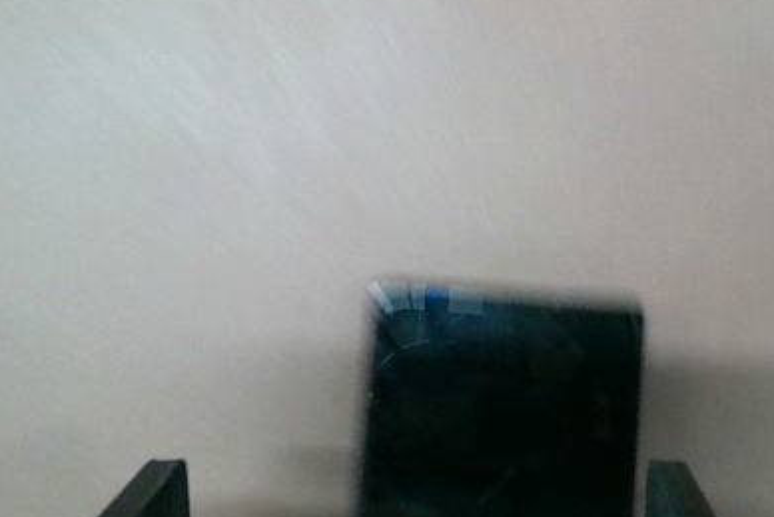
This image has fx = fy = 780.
The black phone seen at x=493, y=516 is the target. How far do I shift sideways and vertically to align?
Answer: 0.6 in to the right; 0.3 in down
